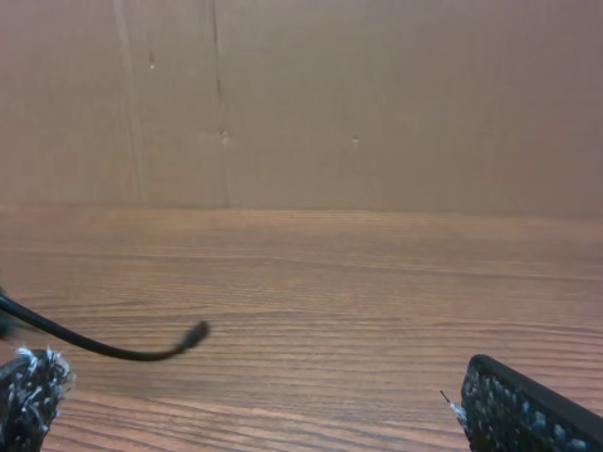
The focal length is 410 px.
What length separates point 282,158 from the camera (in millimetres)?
609

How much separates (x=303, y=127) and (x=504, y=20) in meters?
0.277

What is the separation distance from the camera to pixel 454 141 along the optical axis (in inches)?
22.80

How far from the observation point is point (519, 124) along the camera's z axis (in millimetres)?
563

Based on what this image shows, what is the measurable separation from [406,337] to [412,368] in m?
0.039

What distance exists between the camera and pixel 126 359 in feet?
1.139

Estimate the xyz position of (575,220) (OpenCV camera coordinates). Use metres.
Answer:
(0.375, -0.008, 0.591)

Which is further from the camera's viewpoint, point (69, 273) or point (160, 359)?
point (69, 273)

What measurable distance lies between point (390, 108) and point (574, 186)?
277 millimetres

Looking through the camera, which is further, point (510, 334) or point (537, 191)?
point (537, 191)

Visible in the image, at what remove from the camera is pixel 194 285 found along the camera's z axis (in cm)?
45.0

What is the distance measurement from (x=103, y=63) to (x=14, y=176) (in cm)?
26.9

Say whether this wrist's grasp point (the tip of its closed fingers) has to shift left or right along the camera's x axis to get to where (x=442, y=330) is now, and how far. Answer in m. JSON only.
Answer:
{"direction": "right", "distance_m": 0.136}

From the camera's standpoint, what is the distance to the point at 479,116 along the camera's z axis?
1.846 feet

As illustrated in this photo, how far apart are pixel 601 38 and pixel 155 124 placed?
59.0cm

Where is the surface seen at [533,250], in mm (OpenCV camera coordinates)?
(278, 30, 516)

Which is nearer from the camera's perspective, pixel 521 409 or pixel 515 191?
pixel 521 409

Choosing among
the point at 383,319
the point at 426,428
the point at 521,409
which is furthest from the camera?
the point at 383,319

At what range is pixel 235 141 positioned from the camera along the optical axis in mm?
603

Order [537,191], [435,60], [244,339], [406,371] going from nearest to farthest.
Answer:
[406,371] < [244,339] < [435,60] < [537,191]

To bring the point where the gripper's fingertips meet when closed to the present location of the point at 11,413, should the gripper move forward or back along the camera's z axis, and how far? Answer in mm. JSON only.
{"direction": "back", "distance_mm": 24}

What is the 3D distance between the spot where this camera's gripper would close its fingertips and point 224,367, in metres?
0.267

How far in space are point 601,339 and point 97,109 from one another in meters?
0.674

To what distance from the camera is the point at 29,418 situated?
7.6 centimetres

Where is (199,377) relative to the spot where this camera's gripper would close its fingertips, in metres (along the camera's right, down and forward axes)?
(-0.076, 0.091, 0.236)

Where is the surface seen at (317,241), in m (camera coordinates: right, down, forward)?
(0.019, 0.021, 0.541)

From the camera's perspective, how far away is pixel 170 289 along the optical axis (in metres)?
0.442
